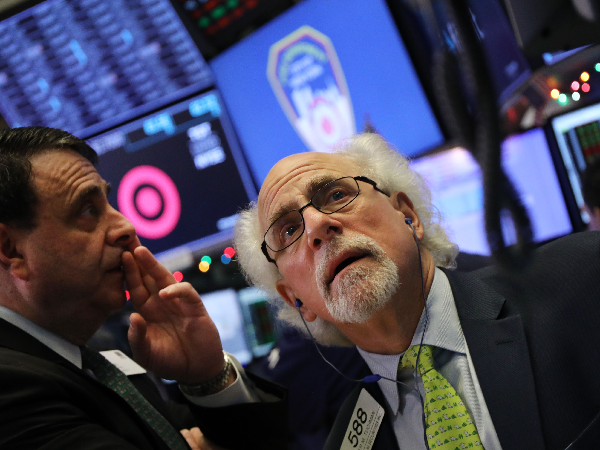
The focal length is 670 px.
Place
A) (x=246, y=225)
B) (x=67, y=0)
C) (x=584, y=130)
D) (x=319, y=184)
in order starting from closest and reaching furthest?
(x=319, y=184) → (x=246, y=225) → (x=584, y=130) → (x=67, y=0)

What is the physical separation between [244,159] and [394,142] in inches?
31.5

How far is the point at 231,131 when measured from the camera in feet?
10.5

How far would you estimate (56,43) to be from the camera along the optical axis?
10.6 ft

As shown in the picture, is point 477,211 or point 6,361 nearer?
point 6,361

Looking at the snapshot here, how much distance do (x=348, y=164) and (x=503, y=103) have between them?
3.66ft

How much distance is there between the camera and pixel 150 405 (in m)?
1.49

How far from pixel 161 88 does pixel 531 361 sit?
236cm

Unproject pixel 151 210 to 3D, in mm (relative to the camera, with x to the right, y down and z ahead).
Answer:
(-729, -72, 3334)

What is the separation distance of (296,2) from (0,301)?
185 cm

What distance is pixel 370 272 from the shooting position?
151 centimetres

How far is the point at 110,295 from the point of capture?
1.49 m

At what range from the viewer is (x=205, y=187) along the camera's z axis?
3.26 meters

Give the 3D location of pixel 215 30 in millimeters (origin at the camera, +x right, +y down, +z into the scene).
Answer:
(-375, -867, 3041)

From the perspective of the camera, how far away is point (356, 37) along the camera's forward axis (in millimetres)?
2684

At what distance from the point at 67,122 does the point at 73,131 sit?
0.06 meters

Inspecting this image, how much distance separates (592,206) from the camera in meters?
2.53

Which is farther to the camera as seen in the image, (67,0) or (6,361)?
(67,0)

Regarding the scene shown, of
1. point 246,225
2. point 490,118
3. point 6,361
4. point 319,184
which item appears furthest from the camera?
point 246,225

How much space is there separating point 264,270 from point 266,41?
4.50 feet

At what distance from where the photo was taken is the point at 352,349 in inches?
87.0

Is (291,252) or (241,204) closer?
(291,252)

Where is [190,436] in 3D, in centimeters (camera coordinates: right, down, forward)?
(-26, 51, 162)
